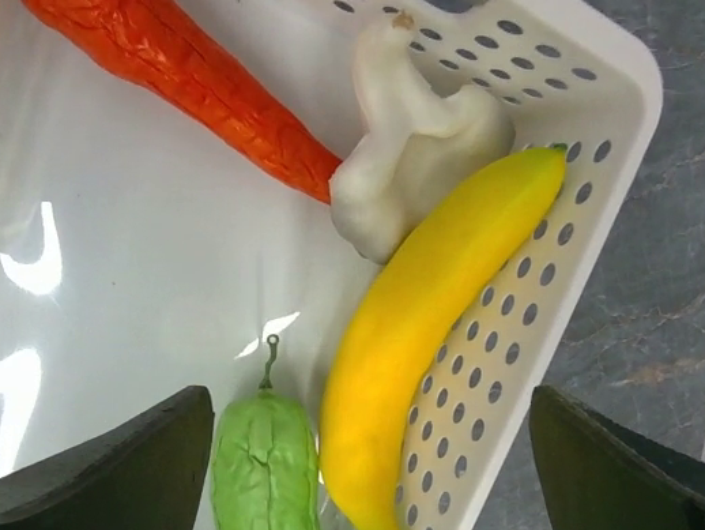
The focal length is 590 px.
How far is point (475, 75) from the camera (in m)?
0.21
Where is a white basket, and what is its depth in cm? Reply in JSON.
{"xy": [64, 273], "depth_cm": 22.2}
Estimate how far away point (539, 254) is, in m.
0.21
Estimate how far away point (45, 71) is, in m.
0.20
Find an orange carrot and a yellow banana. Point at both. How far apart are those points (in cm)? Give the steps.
Orange carrot: at (144, 41), depth ≈ 18.4 cm
Yellow banana: at (449, 258), depth ≈ 21.5 cm
Gap in the image plane ≈ 11.9 cm
Depth gap = 21.5 - 18.4 = 3.1 cm
Total distance = √(gap in the image plane² + depth gap²) = √(11.9² + 3.1²) = 12.3 cm
